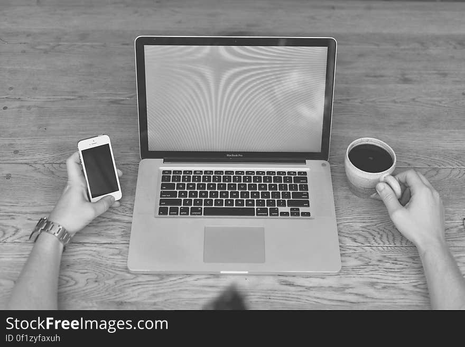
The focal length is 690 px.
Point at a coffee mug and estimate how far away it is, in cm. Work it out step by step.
Position in the image: (370, 178)
Edges: (356, 139), (397, 198)
Size in pixels = √((397 − 356)² + (198 − 139)²) = 72 px
Physical size ≈ 12.6 cm
Depth = focal length × physical size ÷ size in pixels = 690 × 12.6 ÷ 72 = 120.8 cm
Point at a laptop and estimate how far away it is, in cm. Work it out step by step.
Position in the image: (235, 156)
Edges: (231, 272), (237, 38)
Size in pixels = √((237 − 231)² + (272 − 38)²) = 234 px
Physical size ≈ 41.9 cm
Depth = focal length × physical size ÷ size in pixels = 690 × 41.9 ÷ 234 = 123.6 cm
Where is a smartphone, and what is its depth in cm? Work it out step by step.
Position in the image: (99, 168)
Edges: (92, 137), (105, 195)
Size in pixels = √((105 − 92)² + (195 − 137)²) = 59 px
Physical size ≈ 10.4 cm
Depth = focal length × physical size ÷ size in pixels = 690 × 10.4 ÷ 59 = 121.6 cm
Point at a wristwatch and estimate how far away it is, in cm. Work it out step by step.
Position in the image: (50, 230)
Edges: (35, 226), (70, 236)
Size in pixels = √((70 − 35)² + (236 − 226)²) = 36 px
Physical size ≈ 6.1 cm
Depth = focal length × physical size ÷ size in pixels = 690 × 6.1 ÷ 36 = 116.9 cm
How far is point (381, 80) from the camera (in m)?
1.450
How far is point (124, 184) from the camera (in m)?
1.265
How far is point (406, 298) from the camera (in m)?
1.134
